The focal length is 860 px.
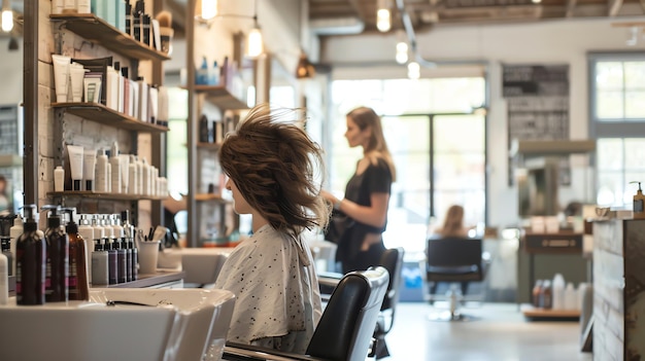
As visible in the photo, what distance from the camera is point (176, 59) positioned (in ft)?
15.6

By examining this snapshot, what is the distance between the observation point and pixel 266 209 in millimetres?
2324

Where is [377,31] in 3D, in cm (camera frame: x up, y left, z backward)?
(190, -70, -1092)

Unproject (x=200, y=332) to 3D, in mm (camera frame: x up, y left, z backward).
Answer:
(-286, 229, -1617)

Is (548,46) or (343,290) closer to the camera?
(343,290)

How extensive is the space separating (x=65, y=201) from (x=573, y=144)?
24.0 ft

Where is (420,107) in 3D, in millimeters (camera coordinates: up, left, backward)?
(915, -1231, -10773)

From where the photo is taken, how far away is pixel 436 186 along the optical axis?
10.8m

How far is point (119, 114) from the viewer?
10.8ft

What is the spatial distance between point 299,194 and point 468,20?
28.2 ft

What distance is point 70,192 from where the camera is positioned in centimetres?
304

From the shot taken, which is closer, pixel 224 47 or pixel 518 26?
pixel 224 47

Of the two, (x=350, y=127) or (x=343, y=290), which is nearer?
(x=343, y=290)

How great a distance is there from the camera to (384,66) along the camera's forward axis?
427 inches

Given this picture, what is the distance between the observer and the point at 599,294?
14.8 feet

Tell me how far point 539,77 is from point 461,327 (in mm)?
4066

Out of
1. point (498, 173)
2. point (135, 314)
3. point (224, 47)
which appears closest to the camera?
point (135, 314)

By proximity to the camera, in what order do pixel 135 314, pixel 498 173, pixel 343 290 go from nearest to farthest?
pixel 135 314 → pixel 343 290 → pixel 498 173

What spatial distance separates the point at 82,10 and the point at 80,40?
1.00 feet

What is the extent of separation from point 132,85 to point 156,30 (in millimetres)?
384

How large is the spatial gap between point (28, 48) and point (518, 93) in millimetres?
8464

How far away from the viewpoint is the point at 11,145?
271 centimetres

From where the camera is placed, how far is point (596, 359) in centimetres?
461
